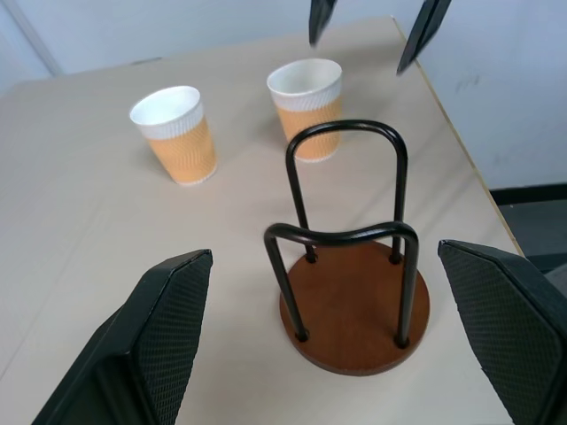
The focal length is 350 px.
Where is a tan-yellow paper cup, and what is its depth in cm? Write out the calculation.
Pixel: (191, 143)
Edges: (155, 92), (212, 173)
Apparent size = sqrt((212 - 155)^2 + (173 - 92)^2) = 99 px
Real size: about 10.0 cm
Distance from the camera = focal length * real size / apparent size = 350 * 10.0 / 99 = 35.4 cm
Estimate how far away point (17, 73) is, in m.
0.765
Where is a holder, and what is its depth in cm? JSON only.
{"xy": [347, 292], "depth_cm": 25.1}
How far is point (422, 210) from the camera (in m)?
0.299
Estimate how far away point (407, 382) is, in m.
0.213
